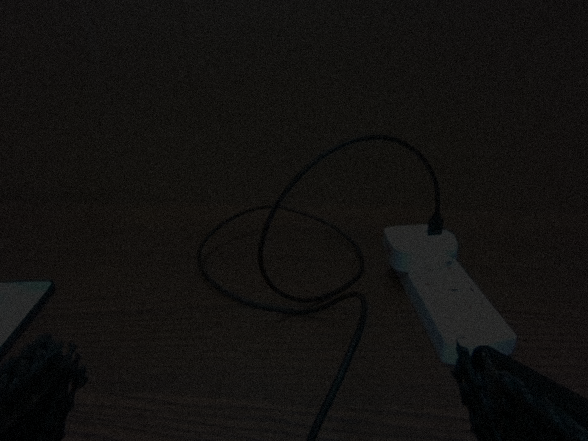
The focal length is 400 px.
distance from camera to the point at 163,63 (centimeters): 55.0
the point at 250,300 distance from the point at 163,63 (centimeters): 36.5
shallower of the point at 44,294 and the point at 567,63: point at 44,294
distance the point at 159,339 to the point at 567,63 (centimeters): 59.4
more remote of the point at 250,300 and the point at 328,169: point at 328,169
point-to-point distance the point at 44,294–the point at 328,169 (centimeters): 40.5
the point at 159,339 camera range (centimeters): 35.6
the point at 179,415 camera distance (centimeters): 28.7
